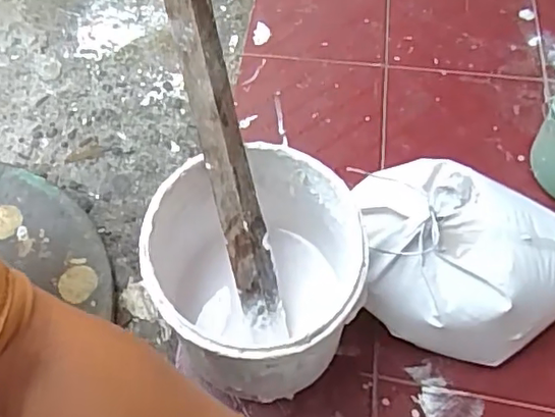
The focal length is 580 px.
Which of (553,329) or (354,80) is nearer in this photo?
(553,329)

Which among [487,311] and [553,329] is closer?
[487,311]

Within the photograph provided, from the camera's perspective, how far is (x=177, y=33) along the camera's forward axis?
1.511 feet

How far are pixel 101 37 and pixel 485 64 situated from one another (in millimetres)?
581

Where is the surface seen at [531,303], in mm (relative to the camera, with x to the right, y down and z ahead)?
(227, 78, 595)

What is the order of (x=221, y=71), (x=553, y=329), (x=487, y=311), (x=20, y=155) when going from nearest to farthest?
(x=221, y=71) → (x=487, y=311) → (x=553, y=329) → (x=20, y=155)

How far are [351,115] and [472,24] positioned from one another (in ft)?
0.79

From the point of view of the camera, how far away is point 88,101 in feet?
2.76

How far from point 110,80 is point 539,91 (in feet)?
1.99

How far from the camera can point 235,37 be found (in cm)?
87.7

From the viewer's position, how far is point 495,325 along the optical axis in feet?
1.92

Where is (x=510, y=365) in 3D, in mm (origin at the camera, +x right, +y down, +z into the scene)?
(220, 143, 638)

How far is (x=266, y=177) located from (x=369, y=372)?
225 millimetres

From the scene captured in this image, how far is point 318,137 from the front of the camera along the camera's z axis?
758 mm

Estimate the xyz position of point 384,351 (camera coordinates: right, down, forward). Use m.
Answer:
(0.101, 0.135, 0.641)

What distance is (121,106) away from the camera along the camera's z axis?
0.84 m

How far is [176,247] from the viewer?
594mm

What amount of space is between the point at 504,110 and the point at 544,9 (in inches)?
8.39

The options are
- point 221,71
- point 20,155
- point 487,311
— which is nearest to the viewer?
point 221,71

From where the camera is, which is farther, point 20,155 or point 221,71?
point 20,155

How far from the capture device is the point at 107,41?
88.4cm

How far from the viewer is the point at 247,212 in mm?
524

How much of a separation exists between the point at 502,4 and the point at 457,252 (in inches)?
18.60
